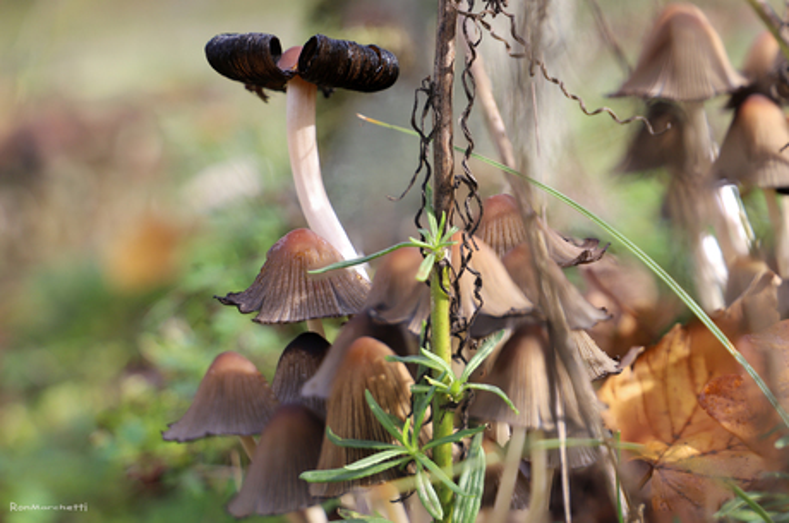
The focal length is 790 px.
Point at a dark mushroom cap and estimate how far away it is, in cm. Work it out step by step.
Location: (311, 62)
Edges: (206, 55), (398, 71)
Apparent span = sqrt((398 - 206)^2 + (71 - 55)^2) = 193 px
True span: about 3.7 cm
Depth = focal length * true span / apparent span = 790 * 3.7 / 193 = 15.1 cm
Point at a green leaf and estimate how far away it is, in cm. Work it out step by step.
Location: (349, 474)
Edges: (302, 479), (410, 460)
Apparent span = sqrt((410 - 302)^2 + (479 - 460)^2) = 110 px
True span: about 1.6 cm
Depth = focal length * true span / apparent span = 790 * 1.6 / 110 = 11.5 cm
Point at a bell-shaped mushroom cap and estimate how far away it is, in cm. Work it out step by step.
Location: (359, 412)
Edges: (335, 496), (381, 343)
Apparent span = sqrt((381 - 335)^2 + (496 - 343)^2) = 160 px
True span: about 2.5 cm
Depth = focal length * true span / apparent span = 790 * 2.5 / 160 = 12.3 cm
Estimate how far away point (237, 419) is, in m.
0.14
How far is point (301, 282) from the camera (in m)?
0.14
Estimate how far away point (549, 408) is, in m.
0.13
